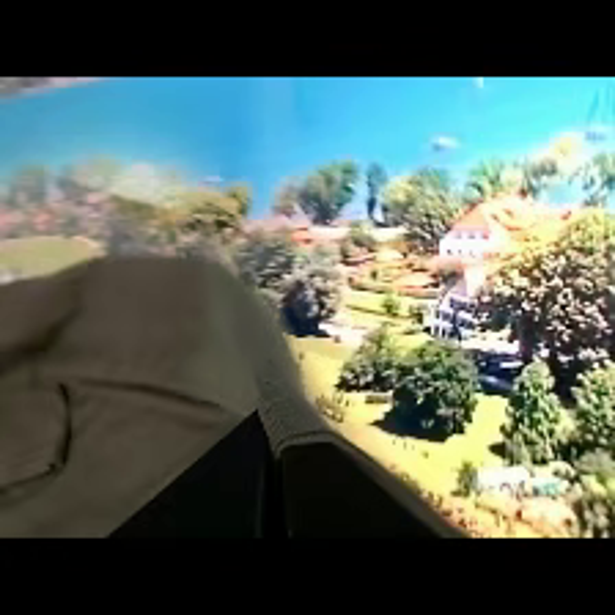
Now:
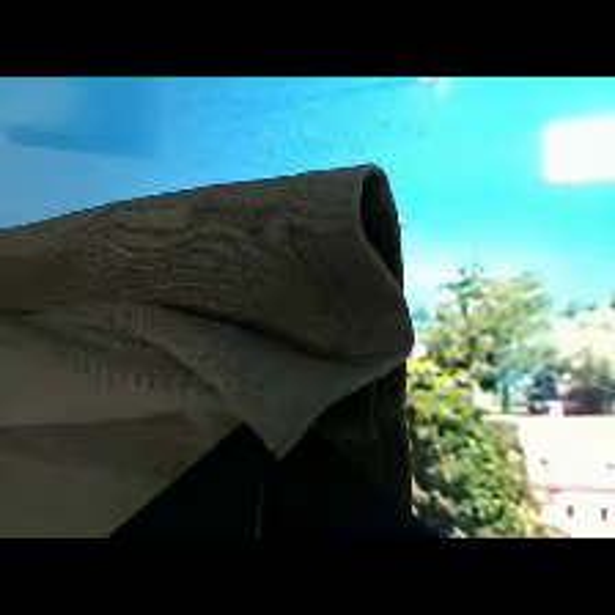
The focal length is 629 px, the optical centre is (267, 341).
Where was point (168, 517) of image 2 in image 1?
on the gripper
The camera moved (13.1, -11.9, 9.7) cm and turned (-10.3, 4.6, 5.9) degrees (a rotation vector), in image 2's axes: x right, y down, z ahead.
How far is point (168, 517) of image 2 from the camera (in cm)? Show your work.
In image 1: it moves with the camera, so can't triangulate
Depth by eye ~ 12.7 cm
